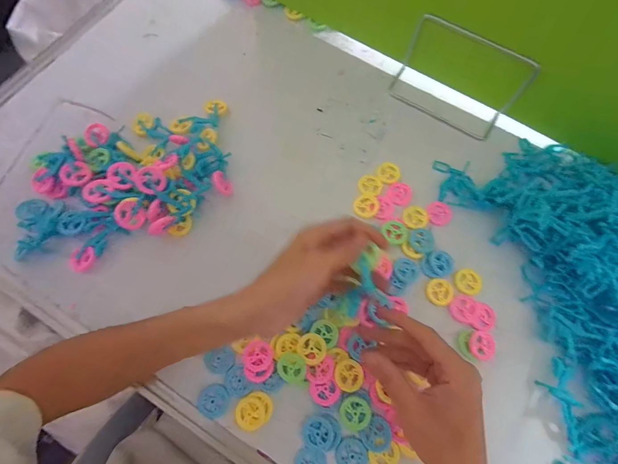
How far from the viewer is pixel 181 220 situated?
351 millimetres

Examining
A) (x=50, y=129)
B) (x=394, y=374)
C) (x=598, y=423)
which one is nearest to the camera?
(x=394, y=374)

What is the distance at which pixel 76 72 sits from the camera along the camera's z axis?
1.394 feet

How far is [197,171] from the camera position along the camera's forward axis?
1.171 feet

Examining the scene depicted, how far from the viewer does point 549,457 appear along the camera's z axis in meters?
0.30

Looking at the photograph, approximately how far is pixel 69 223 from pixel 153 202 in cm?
10.2

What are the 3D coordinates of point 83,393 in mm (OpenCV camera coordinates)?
(-196, 141, 266)

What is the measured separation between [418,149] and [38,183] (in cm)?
50.8

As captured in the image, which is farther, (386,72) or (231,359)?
(386,72)

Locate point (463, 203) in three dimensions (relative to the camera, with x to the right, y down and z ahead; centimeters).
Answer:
(18.9, -3.4, 37.2)

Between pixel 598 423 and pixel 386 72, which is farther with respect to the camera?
pixel 386 72

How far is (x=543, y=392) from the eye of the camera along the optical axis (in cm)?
31.4

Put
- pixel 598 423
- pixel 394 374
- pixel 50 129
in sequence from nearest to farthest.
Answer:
pixel 394 374
pixel 598 423
pixel 50 129

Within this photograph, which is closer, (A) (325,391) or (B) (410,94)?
(A) (325,391)

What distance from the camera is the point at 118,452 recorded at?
39.8cm

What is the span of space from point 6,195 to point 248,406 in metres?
0.39

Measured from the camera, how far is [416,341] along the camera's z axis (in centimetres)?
24.7

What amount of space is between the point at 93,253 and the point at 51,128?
0.653ft

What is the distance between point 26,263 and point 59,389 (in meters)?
0.16

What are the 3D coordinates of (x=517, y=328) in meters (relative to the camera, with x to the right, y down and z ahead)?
(0.234, 0.108, 0.342)

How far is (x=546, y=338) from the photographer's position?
0.32 metres

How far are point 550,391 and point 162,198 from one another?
17.98 inches

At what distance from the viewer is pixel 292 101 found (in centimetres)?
42.2
